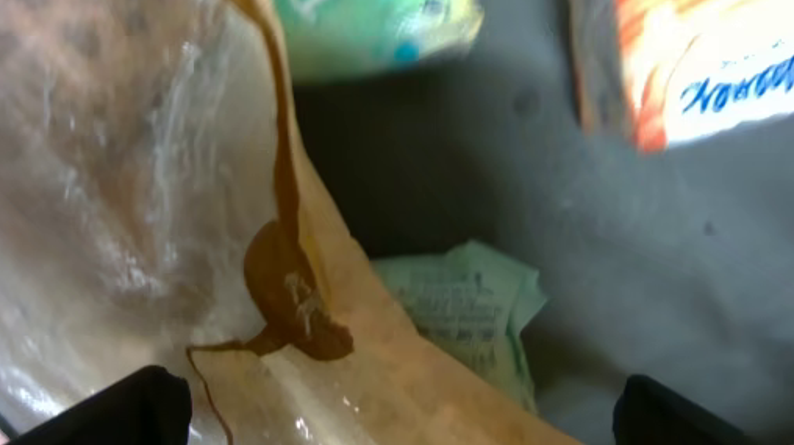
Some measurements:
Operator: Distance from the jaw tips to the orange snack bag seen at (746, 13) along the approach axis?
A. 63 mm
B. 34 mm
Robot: B
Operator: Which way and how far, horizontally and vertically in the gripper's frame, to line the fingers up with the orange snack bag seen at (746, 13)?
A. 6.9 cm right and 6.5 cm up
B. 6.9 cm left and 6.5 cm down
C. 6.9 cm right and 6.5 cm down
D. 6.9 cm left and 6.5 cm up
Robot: A
